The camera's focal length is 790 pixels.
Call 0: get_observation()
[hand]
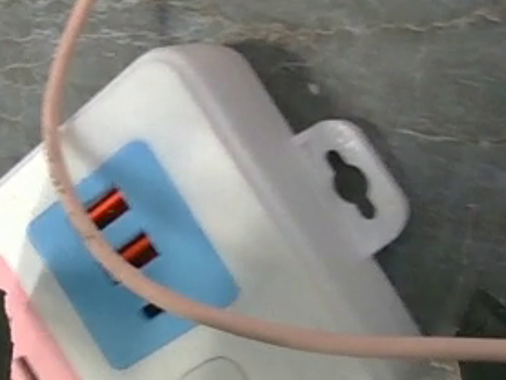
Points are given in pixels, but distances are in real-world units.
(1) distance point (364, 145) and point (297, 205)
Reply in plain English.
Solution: distance from point (364, 145) to point (297, 205) is roughly 0.9in
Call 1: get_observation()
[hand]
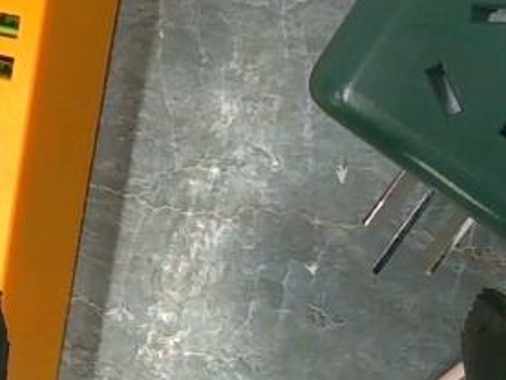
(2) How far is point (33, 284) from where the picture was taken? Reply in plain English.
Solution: The estimated depth of point (33, 284) from the camera is 7.7in.
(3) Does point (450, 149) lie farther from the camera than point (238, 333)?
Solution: No
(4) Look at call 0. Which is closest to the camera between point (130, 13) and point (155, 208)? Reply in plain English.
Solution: Of point (130, 13) and point (155, 208), nearest the camera position is point (155, 208).
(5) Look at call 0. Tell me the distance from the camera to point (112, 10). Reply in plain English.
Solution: From the lens, point (112, 10) is about 6.8in away.
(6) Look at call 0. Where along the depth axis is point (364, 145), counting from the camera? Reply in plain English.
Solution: The estimated depth of point (364, 145) from the camera is 6.1in.
